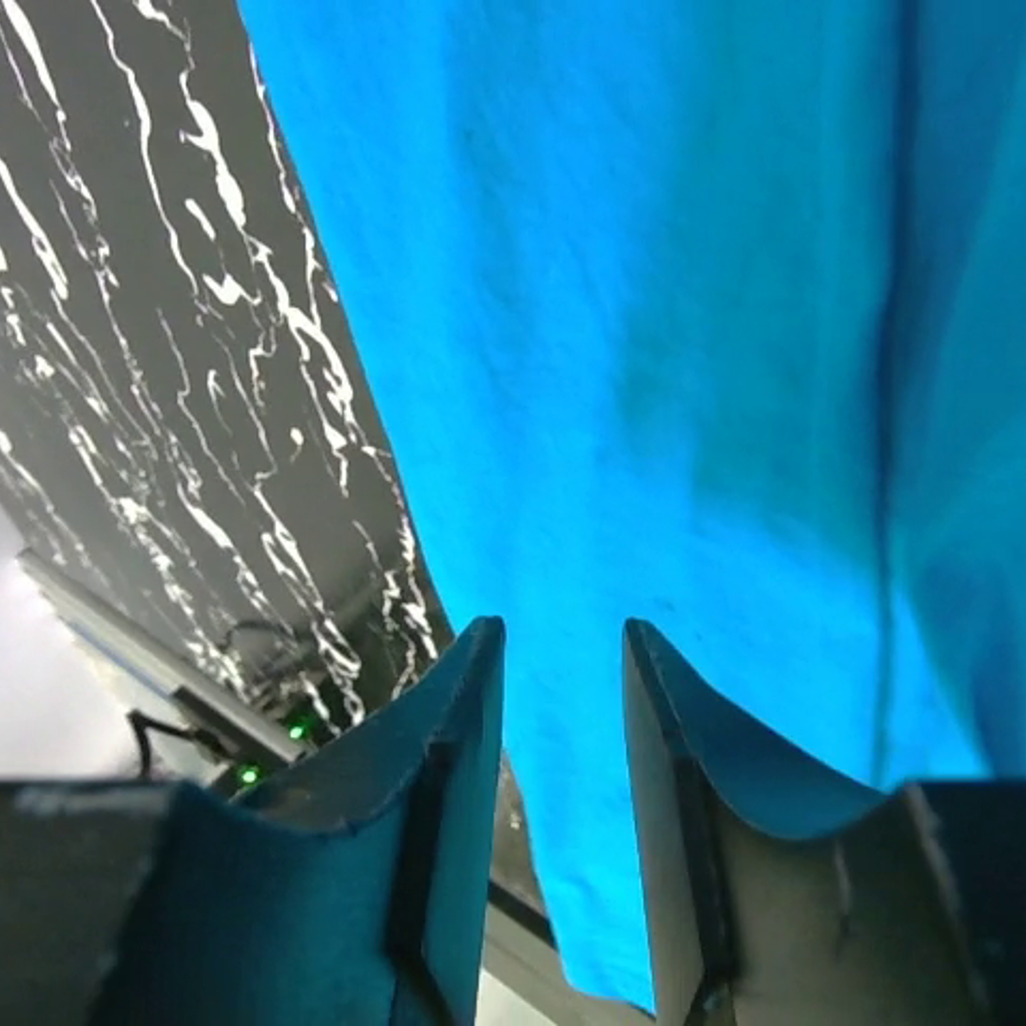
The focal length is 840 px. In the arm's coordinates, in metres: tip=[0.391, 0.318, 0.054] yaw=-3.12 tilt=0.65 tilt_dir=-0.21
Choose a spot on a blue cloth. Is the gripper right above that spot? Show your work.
Blue cloth: pixel (802, 336)
Where the gripper would land: (665, 523)
Offset right in the picture ≈ 0.021 m
Offset up in the picture ≈ 0.050 m
Picture right, in the arm's axes = (cos(yaw), sin(yaw)) = (cos(-3.12), sin(-3.12)) = (-1.000, -0.022)
Picture up, in the arm's axes = (-sin(yaw), cos(yaw)) = (0.022, -1.000)
Move = offset right × picture right + offset up × picture up = 0.021 × (-1.000, -0.022) + 0.050 × (0.022, -1.000) = (-0.020, -0.050) m
New position = tip + move = (0.391, 0.318) + (-0.020, -0.050) = (0.371, 0.268) m
Length of the move = √((-0.020)² + (-0.050)²) = 0.054 m
Lined up (within 0.02 m)? 0.054 ≥ 0.02, so no
